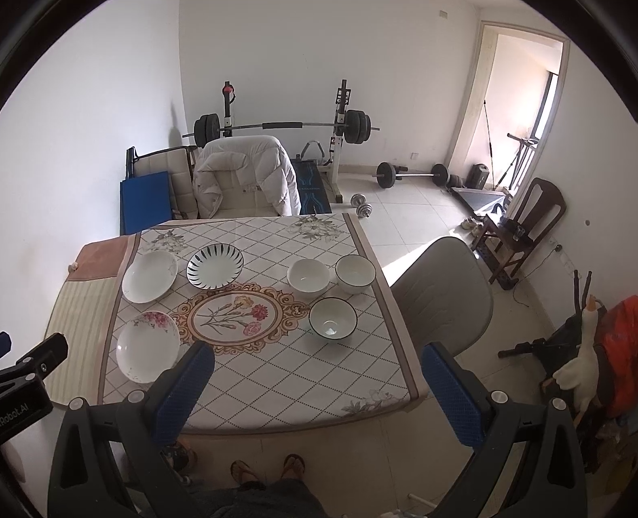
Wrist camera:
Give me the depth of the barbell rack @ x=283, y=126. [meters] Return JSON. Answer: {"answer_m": 1.8}
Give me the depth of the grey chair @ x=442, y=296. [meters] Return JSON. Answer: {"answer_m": 0.7}
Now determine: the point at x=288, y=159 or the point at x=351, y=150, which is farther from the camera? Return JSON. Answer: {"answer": "point at x=351, y=150"}
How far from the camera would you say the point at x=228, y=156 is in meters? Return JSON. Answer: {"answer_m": 1.2}
